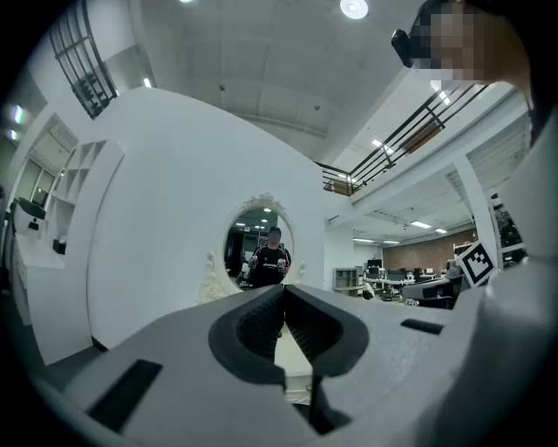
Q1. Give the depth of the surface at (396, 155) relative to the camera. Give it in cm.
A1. 217.8 centimetres

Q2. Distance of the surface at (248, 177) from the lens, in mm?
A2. 933 millimetres

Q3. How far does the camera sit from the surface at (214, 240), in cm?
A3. 77.2 centimetres

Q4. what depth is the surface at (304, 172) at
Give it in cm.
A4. 108.8 centimetres

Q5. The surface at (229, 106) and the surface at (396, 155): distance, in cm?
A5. 523.8 centimetres

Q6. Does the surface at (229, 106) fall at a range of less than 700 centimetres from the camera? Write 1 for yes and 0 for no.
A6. 1

